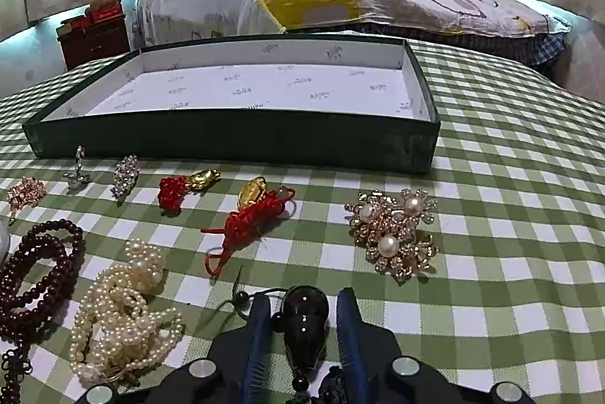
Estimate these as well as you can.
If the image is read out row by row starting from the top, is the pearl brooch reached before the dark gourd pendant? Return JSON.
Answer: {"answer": "yes"}
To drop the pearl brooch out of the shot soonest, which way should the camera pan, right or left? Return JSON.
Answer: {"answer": "left"}
